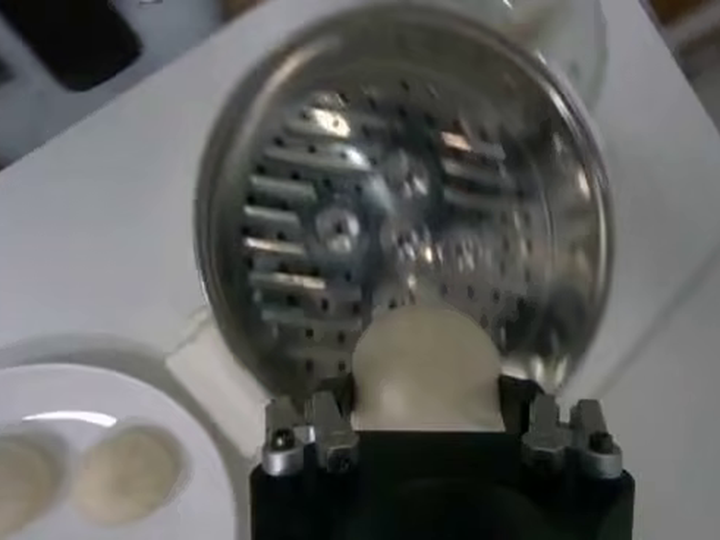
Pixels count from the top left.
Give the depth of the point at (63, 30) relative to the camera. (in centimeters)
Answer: Roughly 91.1 cm.
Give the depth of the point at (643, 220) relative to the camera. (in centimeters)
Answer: Roughly 59.0 cm.
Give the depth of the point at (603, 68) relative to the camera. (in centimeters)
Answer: Roughly 57.2 cm.
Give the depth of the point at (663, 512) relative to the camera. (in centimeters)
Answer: Roughly 44.2 cm.
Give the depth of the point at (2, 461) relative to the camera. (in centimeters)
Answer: Roughly 44.0 cm.
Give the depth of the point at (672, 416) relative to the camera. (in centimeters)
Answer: Roughly 54.0 cm.
